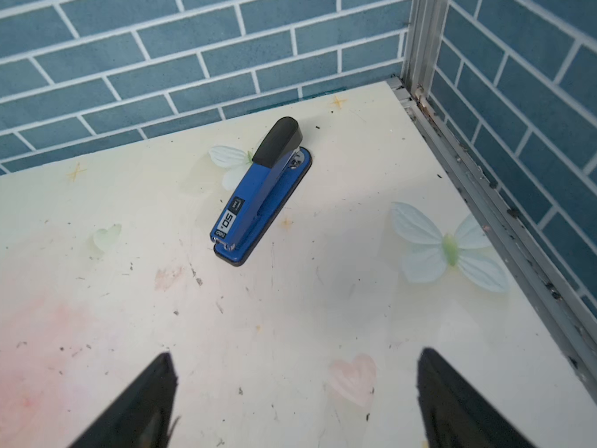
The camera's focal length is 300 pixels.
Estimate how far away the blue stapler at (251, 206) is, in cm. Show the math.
Real size ≈ 15.7 cm
Endpoints: (219, 256), (300, 131)
Size in pixels = √((300 − 219)² + (256 − 131)²) = 149 px
Distance = focal length × real size / size in pixels = 300 × 15.7 / 149 = 31.6 cm
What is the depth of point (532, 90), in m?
0.29
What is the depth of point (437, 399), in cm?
8.0
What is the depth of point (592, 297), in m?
0.26
